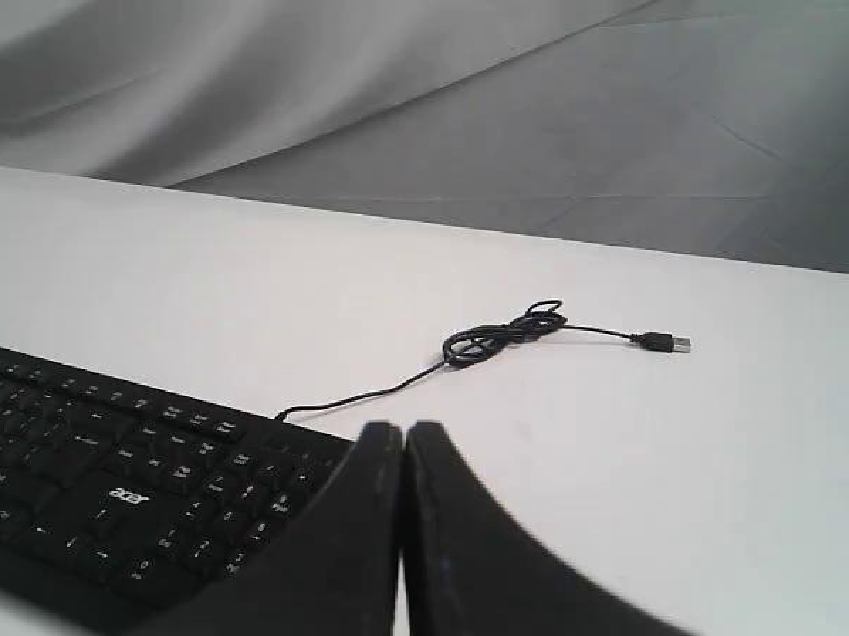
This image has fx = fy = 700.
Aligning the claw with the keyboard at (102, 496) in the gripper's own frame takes 5.7 inches left and 5.4 inches down.
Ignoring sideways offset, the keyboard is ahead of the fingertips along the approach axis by 7.8 inches.
